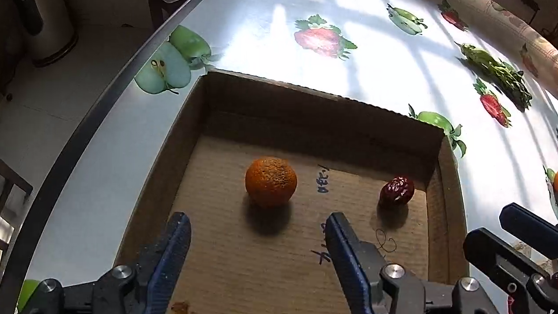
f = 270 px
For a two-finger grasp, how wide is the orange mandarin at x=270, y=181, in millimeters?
I'd say 32 mm.

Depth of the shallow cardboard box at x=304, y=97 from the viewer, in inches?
The camera is 7.6 in from the shallow cardboard box at x=304, y=97.

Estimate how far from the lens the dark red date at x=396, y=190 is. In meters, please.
Approximately 0.172 m.

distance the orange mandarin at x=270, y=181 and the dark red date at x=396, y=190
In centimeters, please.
Roughly 9.1 cm.

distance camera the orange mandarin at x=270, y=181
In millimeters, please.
161 mm, roughly.

